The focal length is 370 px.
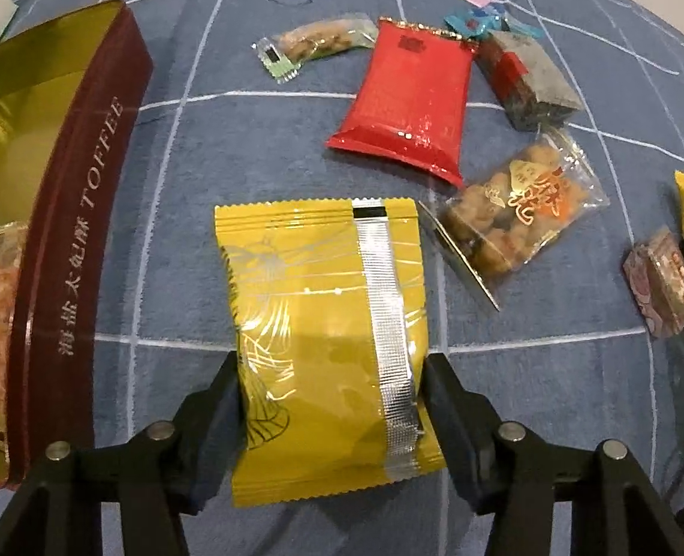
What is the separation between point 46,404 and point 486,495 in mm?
137

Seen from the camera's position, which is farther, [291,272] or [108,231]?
[108,231]

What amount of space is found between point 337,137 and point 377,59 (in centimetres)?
5.4

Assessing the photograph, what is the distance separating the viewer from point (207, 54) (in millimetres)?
176

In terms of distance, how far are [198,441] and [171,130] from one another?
0.15 m

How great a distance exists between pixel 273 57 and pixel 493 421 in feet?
0.63

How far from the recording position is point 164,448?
6.9cm

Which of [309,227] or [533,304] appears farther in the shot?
[533,304]

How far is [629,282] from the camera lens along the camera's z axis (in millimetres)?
151

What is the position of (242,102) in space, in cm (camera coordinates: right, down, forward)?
(-5.0, -8.9, 16.7)

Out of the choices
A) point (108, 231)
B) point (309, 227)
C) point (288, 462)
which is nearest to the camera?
point (288, 462)

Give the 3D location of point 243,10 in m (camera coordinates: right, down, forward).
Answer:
(-0.065, -0.176, 0.190)

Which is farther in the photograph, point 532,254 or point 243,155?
point 243,155

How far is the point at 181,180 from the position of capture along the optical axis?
0.502ft

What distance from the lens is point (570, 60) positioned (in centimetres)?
20.1

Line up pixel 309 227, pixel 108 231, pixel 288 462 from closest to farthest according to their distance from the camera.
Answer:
pixel 288 462
pixel 309 227
pixel 108 231

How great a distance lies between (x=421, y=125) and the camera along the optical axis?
0.15 meters

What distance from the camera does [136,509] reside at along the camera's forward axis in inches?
1.98

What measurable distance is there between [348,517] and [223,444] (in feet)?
0.22

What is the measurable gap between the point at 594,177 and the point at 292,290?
0.521 feet

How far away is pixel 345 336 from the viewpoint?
0.11 m

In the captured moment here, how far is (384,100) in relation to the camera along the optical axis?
155 millimetres

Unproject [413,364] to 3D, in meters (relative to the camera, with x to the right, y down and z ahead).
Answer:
(0.023, 0.028, 0.114)
